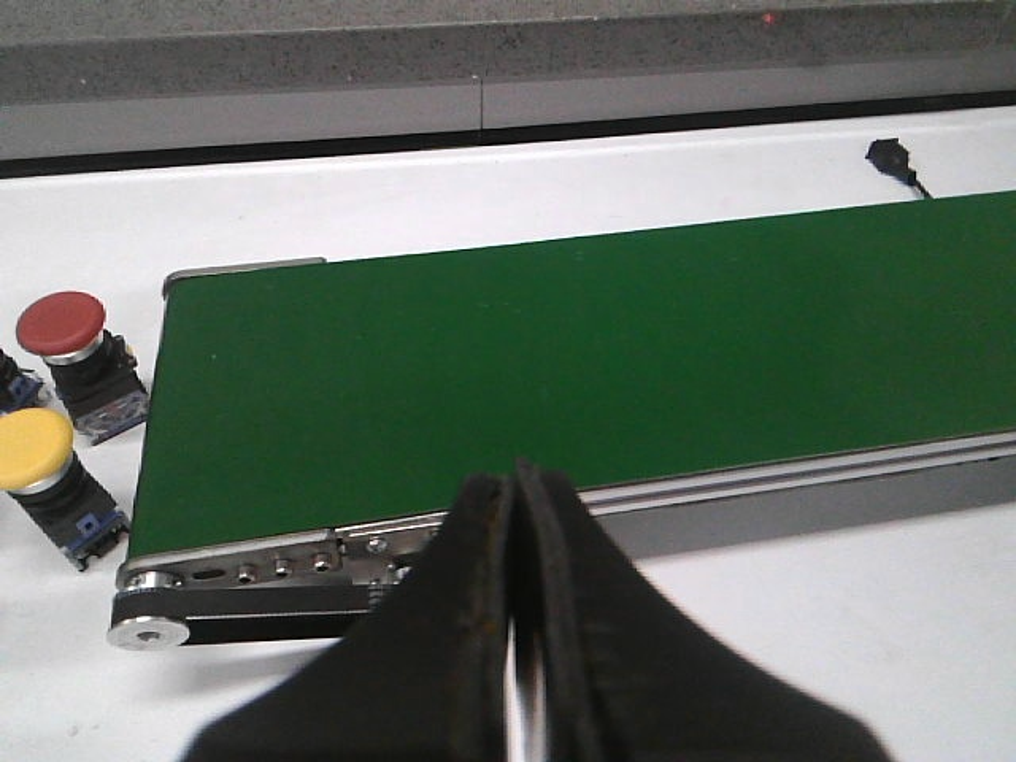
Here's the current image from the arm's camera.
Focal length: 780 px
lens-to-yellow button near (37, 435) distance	321 mm
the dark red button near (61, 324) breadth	38 mm
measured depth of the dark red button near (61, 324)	360 mm
